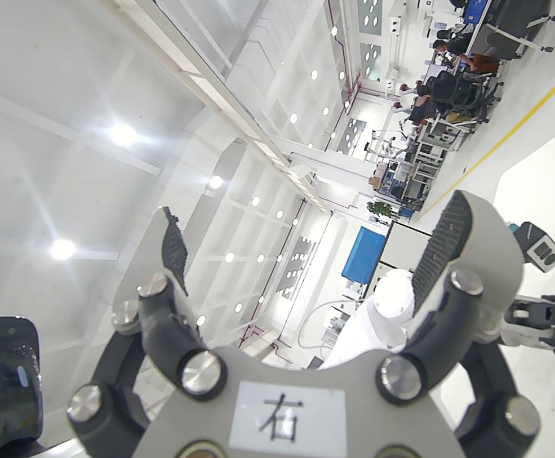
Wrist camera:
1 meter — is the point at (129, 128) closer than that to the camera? no
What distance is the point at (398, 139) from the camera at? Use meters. about 5.86 meters
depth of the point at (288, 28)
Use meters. about 3.97 meters
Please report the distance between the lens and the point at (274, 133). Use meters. about 4.96 meters
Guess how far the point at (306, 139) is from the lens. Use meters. about 6.10 meters
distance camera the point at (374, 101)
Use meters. about 6.15 meters
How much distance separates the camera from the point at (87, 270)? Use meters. about 3.62 meters
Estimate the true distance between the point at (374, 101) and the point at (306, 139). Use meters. about 2.02 meters
